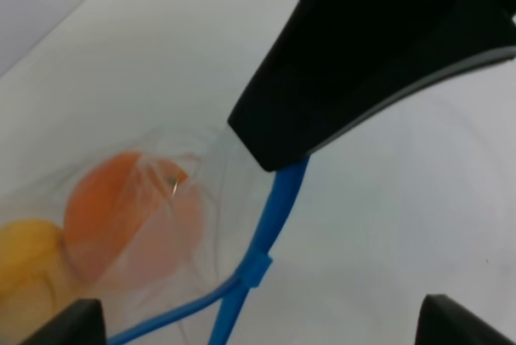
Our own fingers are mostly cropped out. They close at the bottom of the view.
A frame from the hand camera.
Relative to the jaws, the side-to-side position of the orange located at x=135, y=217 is 81 millimeters left.
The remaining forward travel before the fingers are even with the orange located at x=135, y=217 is 226 millimeters.
